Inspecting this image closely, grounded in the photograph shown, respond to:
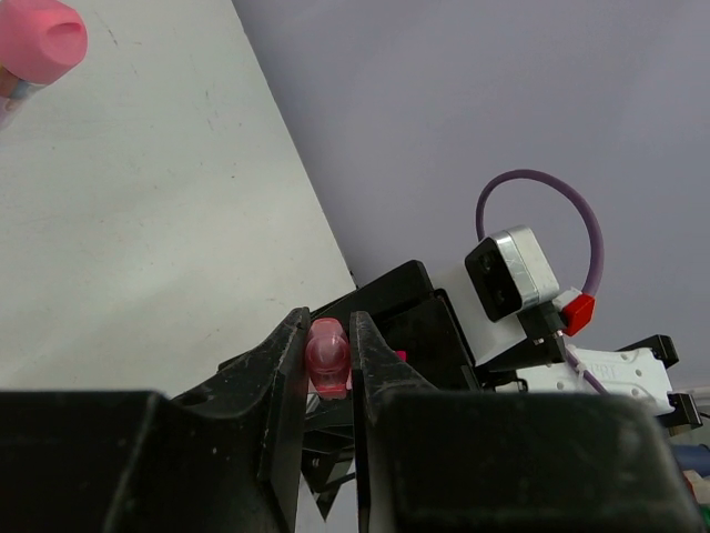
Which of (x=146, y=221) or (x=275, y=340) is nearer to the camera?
(x=275, y=340)

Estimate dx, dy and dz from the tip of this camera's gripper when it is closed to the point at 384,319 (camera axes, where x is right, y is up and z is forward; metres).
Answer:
(0.027, -0.011, 0.104)

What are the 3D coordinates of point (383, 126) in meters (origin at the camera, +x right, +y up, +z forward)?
(0.060, 0.235, 0.707)

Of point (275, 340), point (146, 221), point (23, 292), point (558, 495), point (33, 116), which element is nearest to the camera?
point (558, 495)

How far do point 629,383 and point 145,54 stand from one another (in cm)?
60.5

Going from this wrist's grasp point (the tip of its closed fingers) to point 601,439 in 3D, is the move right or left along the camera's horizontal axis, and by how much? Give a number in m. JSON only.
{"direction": "right", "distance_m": 0.024}

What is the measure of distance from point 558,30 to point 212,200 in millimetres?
509

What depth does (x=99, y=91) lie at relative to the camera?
40.7 cm

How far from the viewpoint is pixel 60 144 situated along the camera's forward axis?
36.0cm

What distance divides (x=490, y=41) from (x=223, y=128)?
1.289ft

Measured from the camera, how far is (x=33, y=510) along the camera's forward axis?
2.9 cm

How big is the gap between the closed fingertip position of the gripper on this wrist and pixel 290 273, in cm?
46.4

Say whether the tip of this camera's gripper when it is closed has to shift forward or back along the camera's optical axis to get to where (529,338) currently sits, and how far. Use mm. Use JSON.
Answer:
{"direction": "forward", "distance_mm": 86}

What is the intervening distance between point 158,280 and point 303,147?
431mm

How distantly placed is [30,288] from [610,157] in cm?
70.1

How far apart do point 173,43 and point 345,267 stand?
1.371 ft

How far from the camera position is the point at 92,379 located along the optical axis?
33.5cm

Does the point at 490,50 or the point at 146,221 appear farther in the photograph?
the point at 490,50

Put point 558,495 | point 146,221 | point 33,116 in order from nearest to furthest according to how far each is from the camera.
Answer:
point 558,495, point 33,116, point 146,221

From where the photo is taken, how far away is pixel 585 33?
0.572m

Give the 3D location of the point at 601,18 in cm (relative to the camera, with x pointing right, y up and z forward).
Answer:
(33.2, 32.8, 56.0)

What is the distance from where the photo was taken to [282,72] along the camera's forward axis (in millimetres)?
727

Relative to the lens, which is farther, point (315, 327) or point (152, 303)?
point (152, 303)

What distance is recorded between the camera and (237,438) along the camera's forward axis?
52mm

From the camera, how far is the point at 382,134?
0.713m

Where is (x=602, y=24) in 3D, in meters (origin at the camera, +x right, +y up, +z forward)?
(0.335, 0.320, 0.562)

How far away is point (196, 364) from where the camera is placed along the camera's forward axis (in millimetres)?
428
